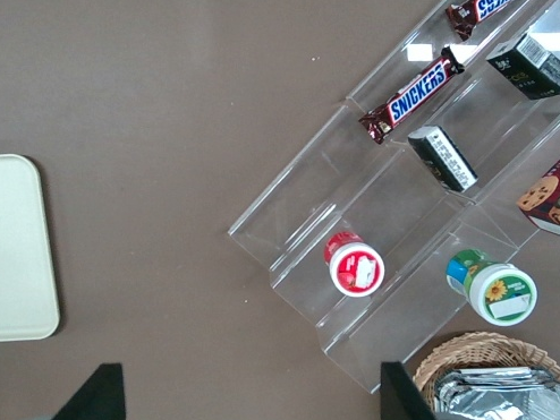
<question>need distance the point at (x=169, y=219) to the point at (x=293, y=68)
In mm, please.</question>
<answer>about 259 millimetres</answer>
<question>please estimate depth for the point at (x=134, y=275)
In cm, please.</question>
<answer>about 62.7 centimetres</answer>
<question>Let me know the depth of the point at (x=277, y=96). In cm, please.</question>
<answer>about 58.4 centimetres</answer>
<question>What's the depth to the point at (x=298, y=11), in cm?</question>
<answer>about 56.8 centimetres</answer>
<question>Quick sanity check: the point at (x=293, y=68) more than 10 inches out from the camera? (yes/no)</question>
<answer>yes</answer>
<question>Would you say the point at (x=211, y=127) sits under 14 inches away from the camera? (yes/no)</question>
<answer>no</answer>
